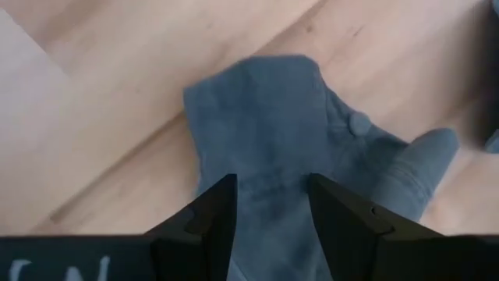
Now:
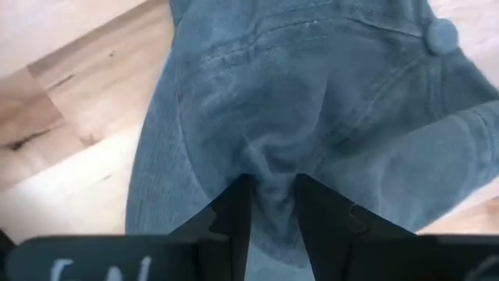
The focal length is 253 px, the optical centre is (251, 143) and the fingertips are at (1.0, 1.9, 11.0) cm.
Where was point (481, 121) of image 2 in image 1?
[407, 176]
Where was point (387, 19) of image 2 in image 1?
[326, 120]
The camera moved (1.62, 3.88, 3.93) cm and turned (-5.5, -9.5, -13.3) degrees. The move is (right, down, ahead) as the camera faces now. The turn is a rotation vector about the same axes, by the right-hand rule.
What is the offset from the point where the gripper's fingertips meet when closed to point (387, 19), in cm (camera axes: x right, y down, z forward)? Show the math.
In image 1: (326, 120)
Lens distortion: small
With the camera's turn undone = (326, 120) rotated by (5.5, 9.5, 13.3) degrees = (382, 117)
Parallax in y = 117 − 19 = 98 px
Pixels from centre = 117 − 143 = -26 px
Depth = (focal length × move down − pixels from centre × move ahead) / parallax = (253 × 3.88 − (-26) × 3.93) / 98 = (981.64 − (-102.18)) / 98 = 1083.82 / 98 = 11.1 cm
Right of the camera = (x − centre x) × depth / focal length = (387 − 251) × 11.1 / 253 = 6.0 cm
Down from the camera = (y − centre y) × depth / focal length = (19 − 143) × 11.1 / 253 = -5.4 cm
Offset = (right, down, depth) − fingertips = (6.0, -5.4, 11.1) − (1.0, 1.9, 11.0) = (5.0, -7.3, 0.1) cm
Between the fingers? no
